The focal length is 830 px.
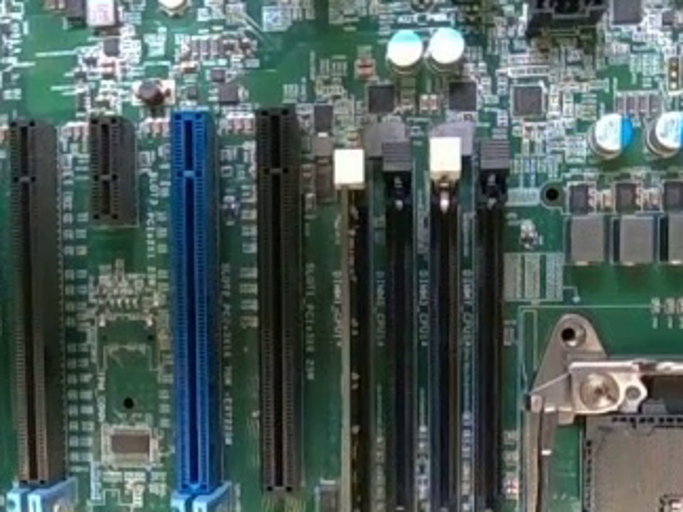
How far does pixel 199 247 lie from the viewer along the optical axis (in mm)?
194

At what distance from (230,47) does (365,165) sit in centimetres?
4.4

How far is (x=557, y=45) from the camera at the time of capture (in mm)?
198

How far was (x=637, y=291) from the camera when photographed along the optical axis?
0.194 meters

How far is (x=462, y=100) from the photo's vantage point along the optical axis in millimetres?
200

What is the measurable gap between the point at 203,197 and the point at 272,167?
0.018 metres

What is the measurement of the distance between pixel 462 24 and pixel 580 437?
100mm

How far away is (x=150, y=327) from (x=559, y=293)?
9.9 cm

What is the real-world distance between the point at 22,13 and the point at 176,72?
0.142ft

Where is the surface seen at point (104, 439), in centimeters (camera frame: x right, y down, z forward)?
(-6.0, 4.7, 20.5)

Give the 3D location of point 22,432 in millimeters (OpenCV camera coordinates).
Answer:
(-79, 43, 197)

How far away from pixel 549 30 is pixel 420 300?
0.068m

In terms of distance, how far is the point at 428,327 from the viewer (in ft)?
0.645

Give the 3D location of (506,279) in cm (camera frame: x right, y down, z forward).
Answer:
(3.8, 0.6, 19.7)

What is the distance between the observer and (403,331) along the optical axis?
0.196m

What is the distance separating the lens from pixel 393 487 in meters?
0.194

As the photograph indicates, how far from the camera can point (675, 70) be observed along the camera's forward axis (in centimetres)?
19.5

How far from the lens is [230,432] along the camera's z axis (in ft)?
0.663
